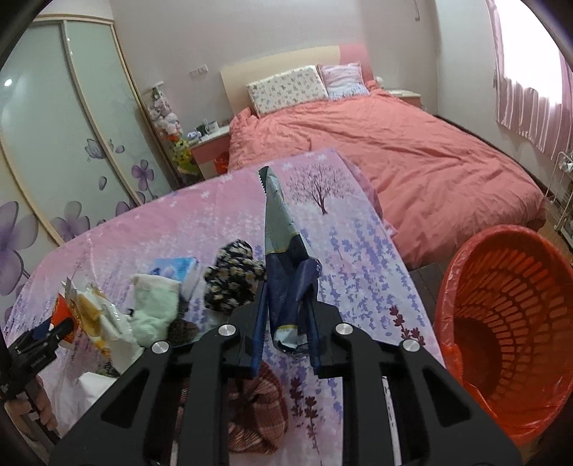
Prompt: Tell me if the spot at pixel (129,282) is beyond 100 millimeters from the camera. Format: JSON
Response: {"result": true}

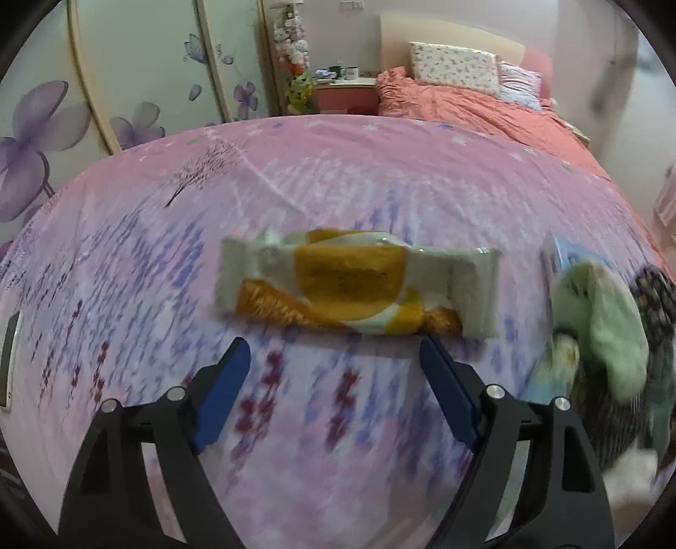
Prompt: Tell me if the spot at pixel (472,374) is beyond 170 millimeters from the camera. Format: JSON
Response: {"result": false}

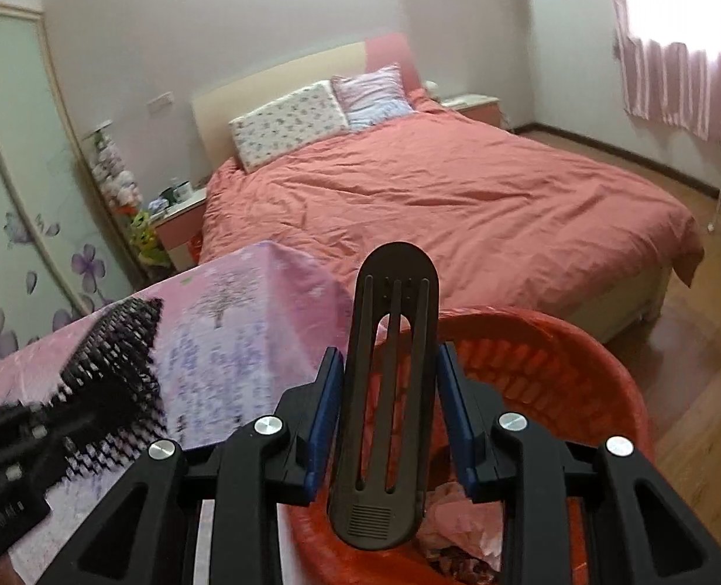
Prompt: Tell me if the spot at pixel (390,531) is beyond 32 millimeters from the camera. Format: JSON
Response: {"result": true}

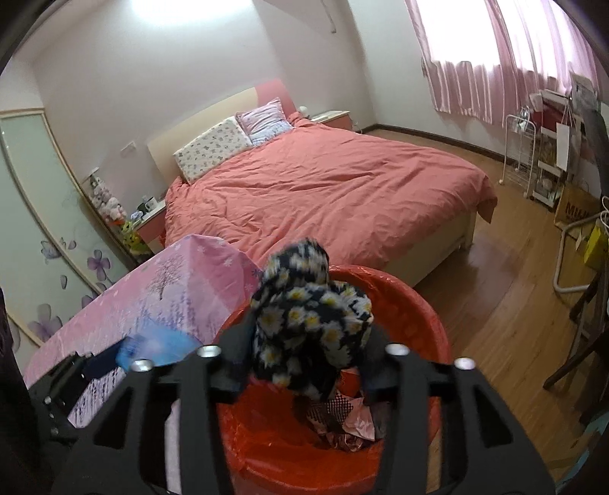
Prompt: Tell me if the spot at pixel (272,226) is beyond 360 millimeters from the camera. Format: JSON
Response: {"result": true}

